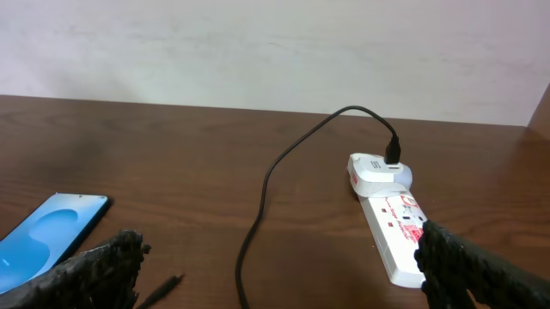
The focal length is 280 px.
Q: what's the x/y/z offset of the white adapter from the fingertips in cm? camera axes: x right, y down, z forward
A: (13.3, -0.1, 24.5)
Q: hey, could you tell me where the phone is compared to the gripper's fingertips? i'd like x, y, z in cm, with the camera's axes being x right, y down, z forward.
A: (-22.8, 5.2, 18.2)
